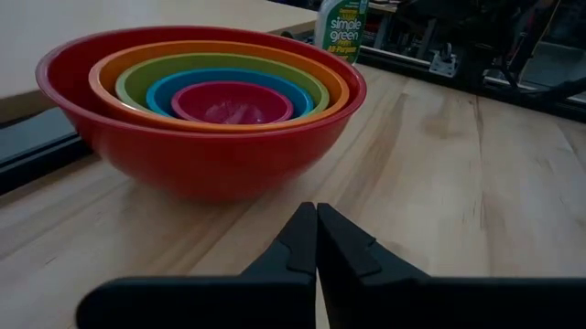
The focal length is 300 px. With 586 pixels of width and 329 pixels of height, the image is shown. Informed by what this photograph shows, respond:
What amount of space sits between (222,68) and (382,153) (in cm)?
22.7

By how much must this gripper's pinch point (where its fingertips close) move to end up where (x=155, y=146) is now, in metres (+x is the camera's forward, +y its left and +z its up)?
(0.061, 0.091, 0.031)

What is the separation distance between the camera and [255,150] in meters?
0.183

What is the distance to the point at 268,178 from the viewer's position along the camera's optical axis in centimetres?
21.6

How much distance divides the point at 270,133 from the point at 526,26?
0.672 metres

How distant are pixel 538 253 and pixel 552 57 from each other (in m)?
4.879

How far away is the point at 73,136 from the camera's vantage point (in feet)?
1.017

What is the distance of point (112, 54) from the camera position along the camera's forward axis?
287mm

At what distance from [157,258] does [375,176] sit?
241mm

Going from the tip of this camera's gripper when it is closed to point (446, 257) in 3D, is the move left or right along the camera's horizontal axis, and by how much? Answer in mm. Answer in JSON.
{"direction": "right", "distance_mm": 123}

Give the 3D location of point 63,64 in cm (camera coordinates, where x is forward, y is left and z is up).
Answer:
(23.7, 18.7, 8.4)

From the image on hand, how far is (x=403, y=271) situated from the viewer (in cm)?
6.0

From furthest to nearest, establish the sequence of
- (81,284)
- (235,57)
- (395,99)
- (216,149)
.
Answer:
1. (395,99)
2. (235,57)
3. (81,284)
4. (216,149)

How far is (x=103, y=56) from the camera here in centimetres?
28.3

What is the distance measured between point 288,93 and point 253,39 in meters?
0.098

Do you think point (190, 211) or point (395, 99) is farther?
point (395, 99)

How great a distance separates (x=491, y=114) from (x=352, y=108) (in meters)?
0.489

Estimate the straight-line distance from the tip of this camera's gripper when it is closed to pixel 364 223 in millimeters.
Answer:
184

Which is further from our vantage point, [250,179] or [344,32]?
[344,32]

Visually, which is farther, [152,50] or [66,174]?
[152,50]

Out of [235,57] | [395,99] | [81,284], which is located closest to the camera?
[81,284]

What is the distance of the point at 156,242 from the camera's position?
0.234 meters

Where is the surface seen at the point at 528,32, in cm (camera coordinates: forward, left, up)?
(60.6, -48.2, 28.0)

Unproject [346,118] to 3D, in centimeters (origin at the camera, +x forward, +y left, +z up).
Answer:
(21.3, -3.7, 3.5)

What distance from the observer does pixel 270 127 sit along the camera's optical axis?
0.192 metres

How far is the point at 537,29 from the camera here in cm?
60.3

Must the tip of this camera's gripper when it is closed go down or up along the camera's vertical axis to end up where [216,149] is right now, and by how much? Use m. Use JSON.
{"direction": "up", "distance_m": 0.030}
